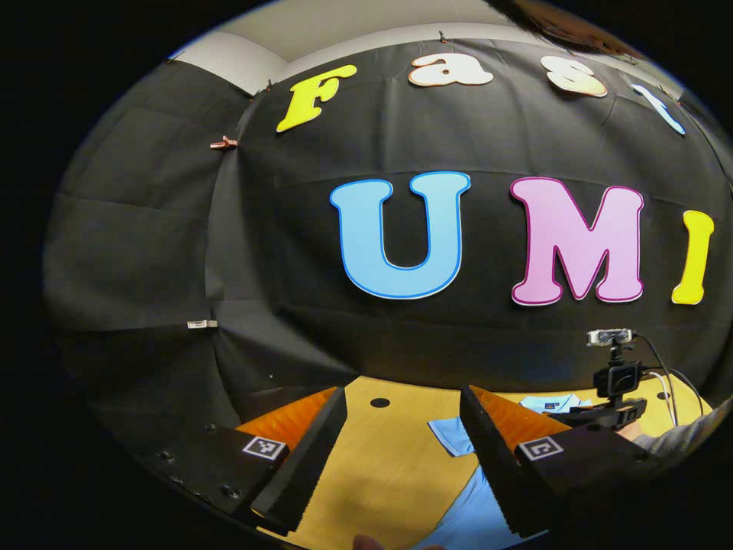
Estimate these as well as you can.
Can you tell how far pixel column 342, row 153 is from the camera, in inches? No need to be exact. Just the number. 22
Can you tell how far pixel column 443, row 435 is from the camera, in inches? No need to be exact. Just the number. 17
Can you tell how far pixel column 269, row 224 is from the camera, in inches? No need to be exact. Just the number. 27
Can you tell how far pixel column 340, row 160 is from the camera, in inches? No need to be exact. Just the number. 23
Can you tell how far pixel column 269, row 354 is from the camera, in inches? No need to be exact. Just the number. 27
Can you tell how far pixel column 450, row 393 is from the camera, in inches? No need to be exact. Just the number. 24
